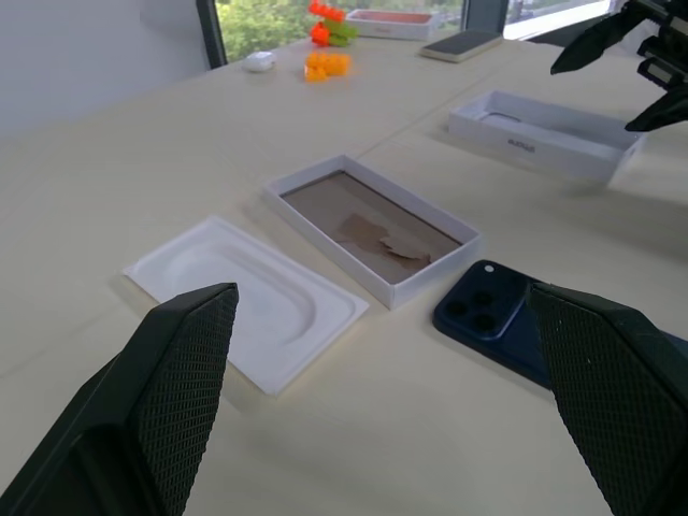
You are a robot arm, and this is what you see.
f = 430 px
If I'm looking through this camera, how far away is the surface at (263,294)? approx. 11.1 in
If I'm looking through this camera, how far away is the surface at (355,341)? approx. 9.9 in
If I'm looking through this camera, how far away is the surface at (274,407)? approx. 8.6 in
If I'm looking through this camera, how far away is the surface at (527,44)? approx. 28.4 in
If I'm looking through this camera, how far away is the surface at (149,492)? approx. 2.4 in
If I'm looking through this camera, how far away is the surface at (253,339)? approx. 10.0 in
